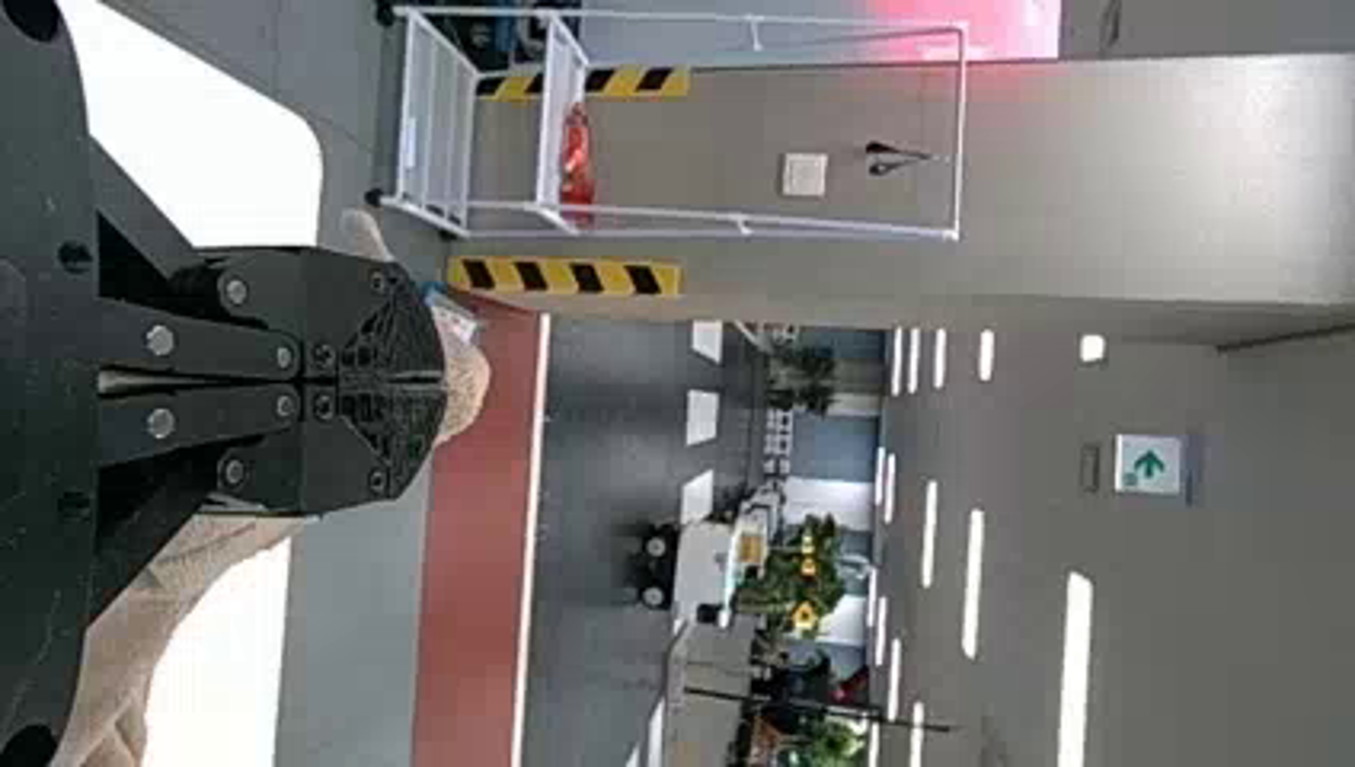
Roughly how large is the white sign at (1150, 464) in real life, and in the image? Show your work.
Actual span ≈ 22.4 cm
Edges: (1150, 436), (1150, 493)
Span in the image = 493 − 436 = 57 px
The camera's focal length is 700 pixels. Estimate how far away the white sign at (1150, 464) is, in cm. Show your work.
Depth = focal length × actual span / span in the image = 700 × 22.4 / 57 = 275.1 cm
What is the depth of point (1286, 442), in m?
2.16
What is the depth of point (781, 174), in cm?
208.5
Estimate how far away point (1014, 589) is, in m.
4.91
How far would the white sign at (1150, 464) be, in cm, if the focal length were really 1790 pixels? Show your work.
Depth = focal length × actual span / span in the image = 1790 × 22.4 / 57 = 703.4 cm
